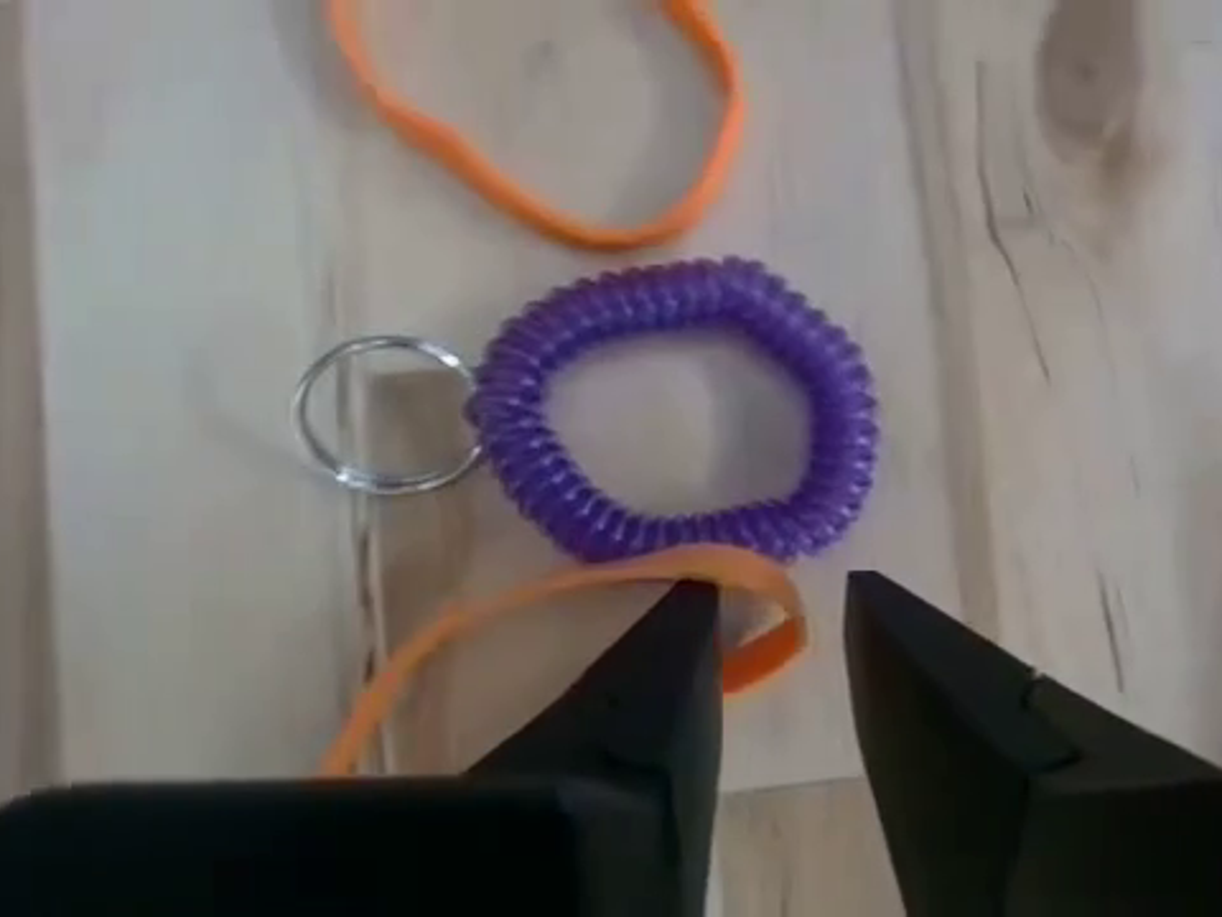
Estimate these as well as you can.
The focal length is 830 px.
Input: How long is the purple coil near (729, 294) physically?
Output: roughly 6 centimeters
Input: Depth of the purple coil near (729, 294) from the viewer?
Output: roughly 12 centimeters
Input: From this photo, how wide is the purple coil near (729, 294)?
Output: roughly 4 centimeters
